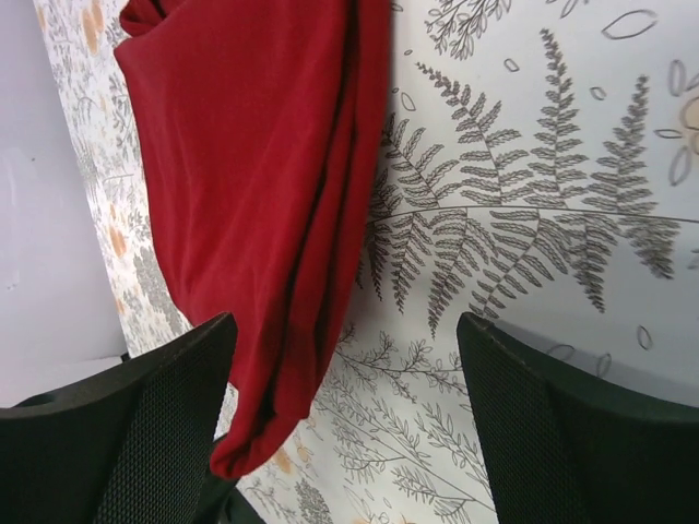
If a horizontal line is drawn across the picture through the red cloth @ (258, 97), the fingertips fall below it.
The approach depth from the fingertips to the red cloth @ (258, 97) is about 0.096 metres.
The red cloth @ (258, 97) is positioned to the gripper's left.
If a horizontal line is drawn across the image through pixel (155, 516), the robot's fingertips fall above it.
